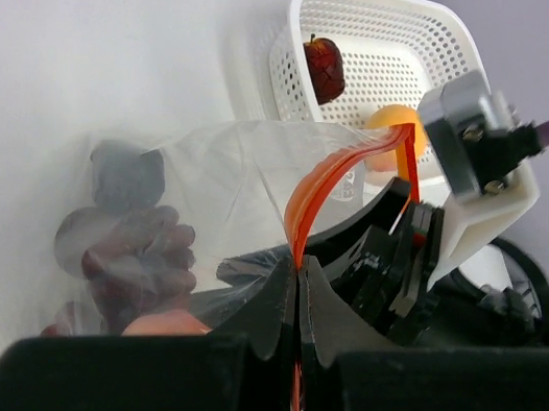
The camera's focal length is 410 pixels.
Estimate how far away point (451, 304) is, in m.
0.17
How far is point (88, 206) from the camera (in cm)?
33.4
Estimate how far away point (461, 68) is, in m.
0.61
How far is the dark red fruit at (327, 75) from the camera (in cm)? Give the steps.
Real size ~ 6.7 cm
Endpoints: (319, 38), (333, 99)
Apparent size = sqrt((333 - 319)**2 + (99 - 38)**2) = 63 px
Distance = focal length * real size / apparent size = 410 * 6.7 / 63 = 43.6 cm
